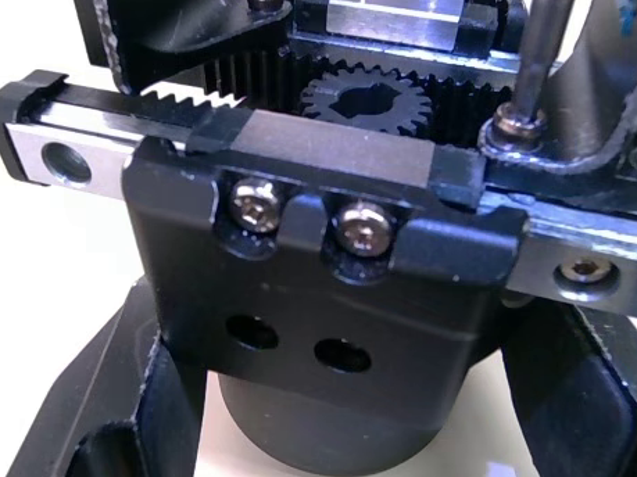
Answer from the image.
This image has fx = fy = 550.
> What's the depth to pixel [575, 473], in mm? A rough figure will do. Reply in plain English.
Close to 69 millimeters.
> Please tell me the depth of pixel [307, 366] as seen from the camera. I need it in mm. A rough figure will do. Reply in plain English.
I'd estimate 62 millimeters.
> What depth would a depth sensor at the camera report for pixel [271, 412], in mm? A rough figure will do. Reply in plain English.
Close to 78 millimeters.
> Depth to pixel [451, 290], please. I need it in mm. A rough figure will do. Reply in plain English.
I'd estimate 52 millimeters.
